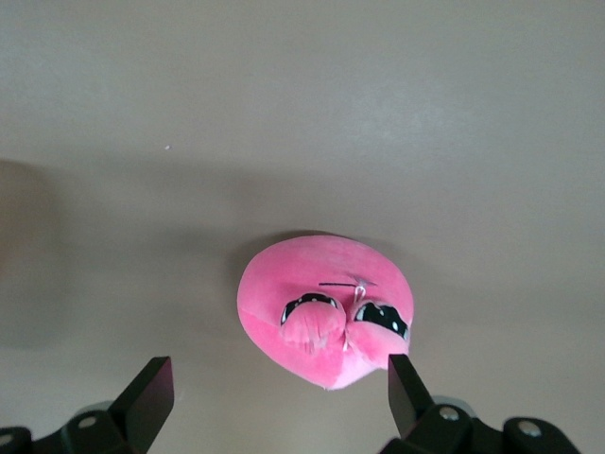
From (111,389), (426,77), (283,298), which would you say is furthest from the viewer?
(111,389)

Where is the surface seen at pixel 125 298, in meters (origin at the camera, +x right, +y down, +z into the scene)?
(-0.237, 0.092, 0.481)

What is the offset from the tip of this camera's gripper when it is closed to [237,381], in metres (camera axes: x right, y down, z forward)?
(-0.082, 0.152, 0.340)

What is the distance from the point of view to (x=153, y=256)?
1.530 feet

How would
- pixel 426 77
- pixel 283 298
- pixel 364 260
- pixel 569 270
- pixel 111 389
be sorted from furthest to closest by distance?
pixel 111 389 > pixel 569 270 > pixel 426 77 > pixel 364 260 > pixel 283 298

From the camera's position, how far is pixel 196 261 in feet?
1.529

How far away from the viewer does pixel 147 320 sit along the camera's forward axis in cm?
48.7

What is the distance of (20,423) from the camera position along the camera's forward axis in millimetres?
529

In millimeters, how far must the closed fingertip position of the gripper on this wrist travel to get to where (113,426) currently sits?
74

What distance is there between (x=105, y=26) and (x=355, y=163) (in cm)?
32.2

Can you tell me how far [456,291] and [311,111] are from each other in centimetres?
28.6

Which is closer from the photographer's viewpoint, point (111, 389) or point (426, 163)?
point (426, 163)

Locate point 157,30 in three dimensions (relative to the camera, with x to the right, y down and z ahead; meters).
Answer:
(-0.165, -0.222, 0.406)

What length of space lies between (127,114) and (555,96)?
49.1cm

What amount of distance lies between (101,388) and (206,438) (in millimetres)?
165

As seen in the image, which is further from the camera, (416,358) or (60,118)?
(416,358)

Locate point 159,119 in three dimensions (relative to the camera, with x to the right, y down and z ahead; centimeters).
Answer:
(-17.1, -12.8, 42.8)

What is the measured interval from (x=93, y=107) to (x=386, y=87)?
342mm

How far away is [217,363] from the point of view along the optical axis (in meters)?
0.498

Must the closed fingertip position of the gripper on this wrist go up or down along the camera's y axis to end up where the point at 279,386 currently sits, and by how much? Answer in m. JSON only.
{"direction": "down", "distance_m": 0.158}

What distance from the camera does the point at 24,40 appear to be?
1.355 ft

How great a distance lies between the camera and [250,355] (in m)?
0.493

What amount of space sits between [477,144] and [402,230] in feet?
0.431

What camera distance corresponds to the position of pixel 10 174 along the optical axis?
0.448 meters

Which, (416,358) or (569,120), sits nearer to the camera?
(569,120)

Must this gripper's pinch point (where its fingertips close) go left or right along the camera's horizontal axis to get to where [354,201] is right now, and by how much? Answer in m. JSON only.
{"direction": "right", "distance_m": 0.070}

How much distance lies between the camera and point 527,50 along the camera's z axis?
0.397 m
